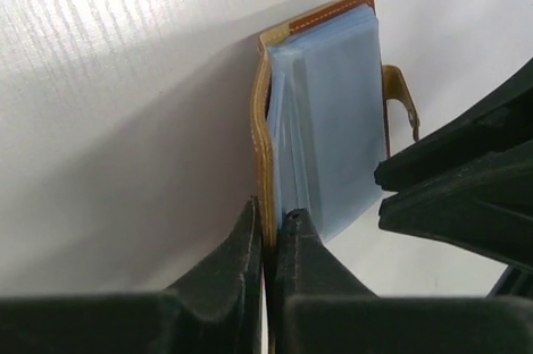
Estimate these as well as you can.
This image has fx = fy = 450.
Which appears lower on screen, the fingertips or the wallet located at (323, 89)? the fingertips
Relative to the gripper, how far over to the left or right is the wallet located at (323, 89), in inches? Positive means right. 0.5
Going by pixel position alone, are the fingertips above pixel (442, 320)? yes
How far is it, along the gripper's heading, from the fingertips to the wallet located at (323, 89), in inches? 2.3
